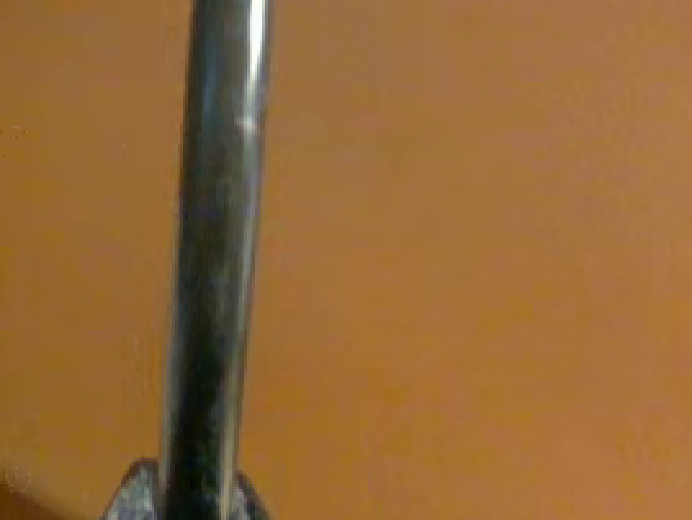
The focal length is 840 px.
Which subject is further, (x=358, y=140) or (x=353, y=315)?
(x=353, y=315)

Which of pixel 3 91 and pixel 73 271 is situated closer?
pixel 3 91

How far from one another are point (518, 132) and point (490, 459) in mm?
222

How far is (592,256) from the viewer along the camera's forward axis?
19.77 inches

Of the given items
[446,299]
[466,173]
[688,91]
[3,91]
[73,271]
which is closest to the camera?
[688,91]

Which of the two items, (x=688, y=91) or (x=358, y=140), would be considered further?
(x=358, y=140)

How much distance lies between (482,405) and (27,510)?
45.6 cm

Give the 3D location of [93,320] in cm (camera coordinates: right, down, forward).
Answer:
(-20.6, 5.0, 66.5)

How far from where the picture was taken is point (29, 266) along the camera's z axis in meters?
0.666

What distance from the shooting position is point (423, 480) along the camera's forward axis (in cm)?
60.6

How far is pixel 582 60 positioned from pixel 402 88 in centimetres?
9.8

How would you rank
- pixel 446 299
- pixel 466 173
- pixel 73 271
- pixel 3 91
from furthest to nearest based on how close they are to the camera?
pixel 73 271
pixel 3 91
pixel 446 299
pixel 466 173

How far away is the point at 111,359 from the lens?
0.673m

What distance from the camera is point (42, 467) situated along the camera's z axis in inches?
29.92

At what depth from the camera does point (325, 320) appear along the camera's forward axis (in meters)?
0.584

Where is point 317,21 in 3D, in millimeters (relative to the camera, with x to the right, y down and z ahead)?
(-18, -143, 500)

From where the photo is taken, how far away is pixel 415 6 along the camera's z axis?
477mm

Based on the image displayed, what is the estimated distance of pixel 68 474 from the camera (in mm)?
749

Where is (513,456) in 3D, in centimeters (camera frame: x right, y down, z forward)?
(10.4, 12.6, 57.4)

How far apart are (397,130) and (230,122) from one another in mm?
446

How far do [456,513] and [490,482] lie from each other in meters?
0.039

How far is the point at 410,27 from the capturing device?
1.582 feet

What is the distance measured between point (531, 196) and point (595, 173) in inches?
1.43
